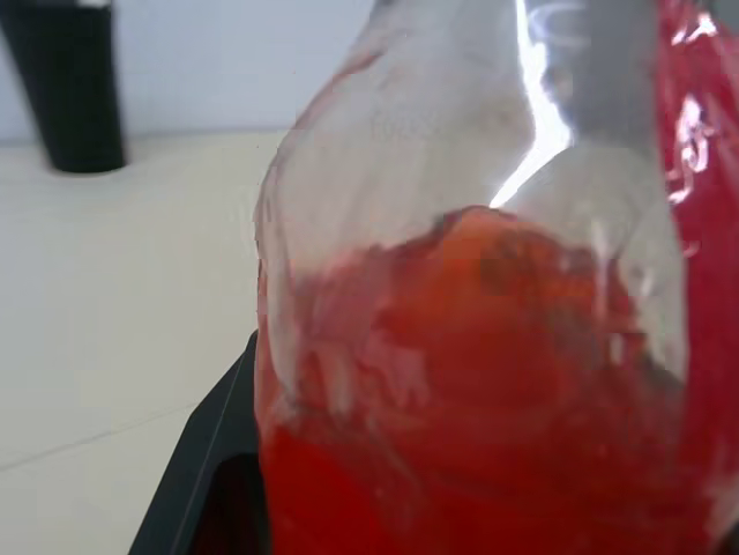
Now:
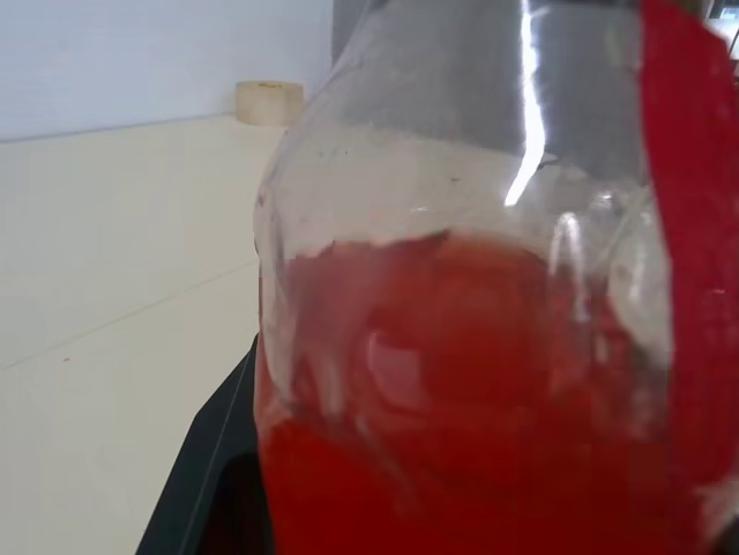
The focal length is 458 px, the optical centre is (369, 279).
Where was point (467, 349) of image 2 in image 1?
on the gripper
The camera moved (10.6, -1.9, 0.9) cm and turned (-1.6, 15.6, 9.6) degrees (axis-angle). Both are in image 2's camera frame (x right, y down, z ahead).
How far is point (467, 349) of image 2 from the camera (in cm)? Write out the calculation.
Match in image 1: it moves with the camera, so can't triangulate
Depth by eye ~ 8.1 cm
